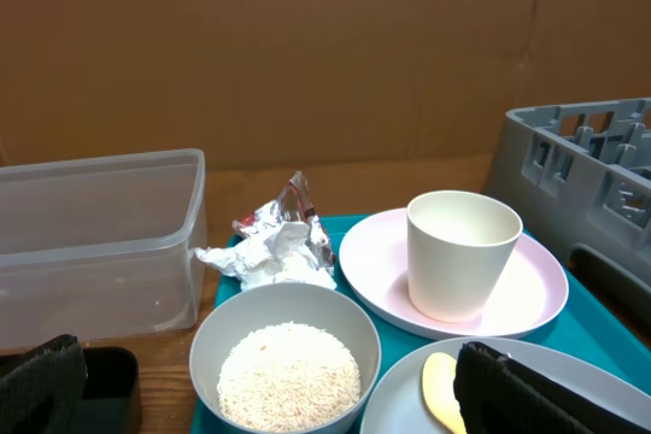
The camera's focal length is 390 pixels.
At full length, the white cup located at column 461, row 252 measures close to 103 millimetres.
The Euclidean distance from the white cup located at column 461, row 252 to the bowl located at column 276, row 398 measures 155 millimetres.
